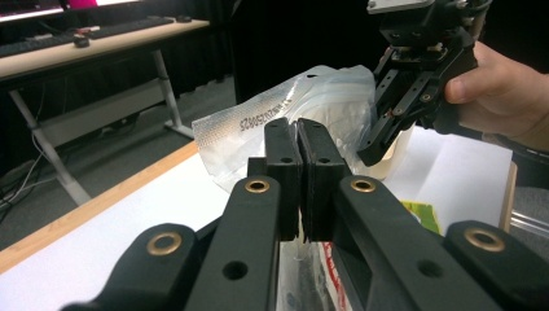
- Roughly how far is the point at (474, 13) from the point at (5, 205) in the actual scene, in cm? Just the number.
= 209.4
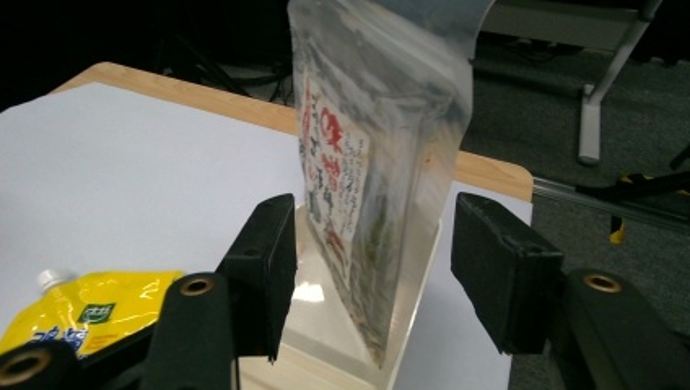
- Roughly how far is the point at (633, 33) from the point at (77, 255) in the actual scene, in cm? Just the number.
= 176.3
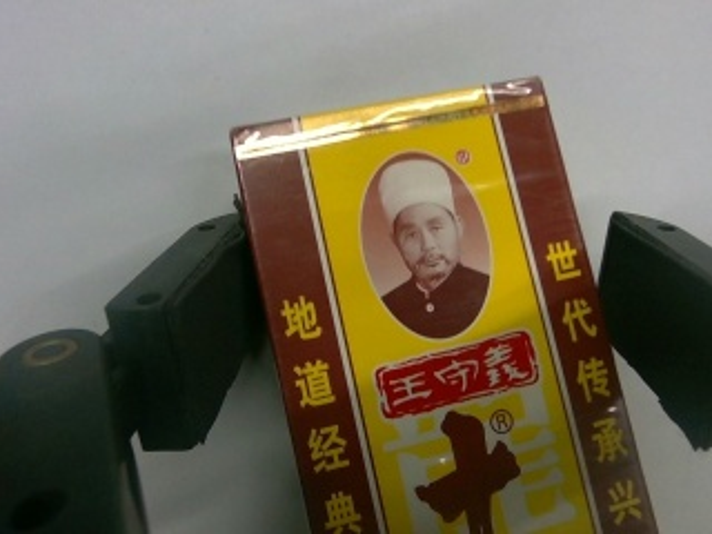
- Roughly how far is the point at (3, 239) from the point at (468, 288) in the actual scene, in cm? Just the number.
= 9.7
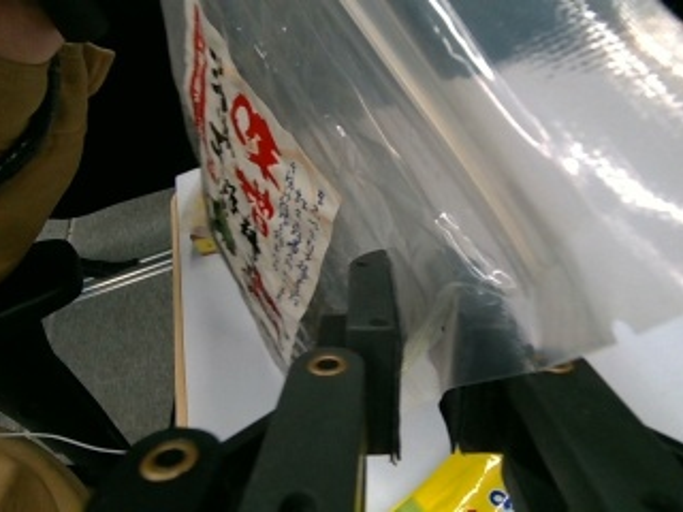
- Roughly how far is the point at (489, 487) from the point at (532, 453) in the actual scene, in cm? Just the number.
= 18.6
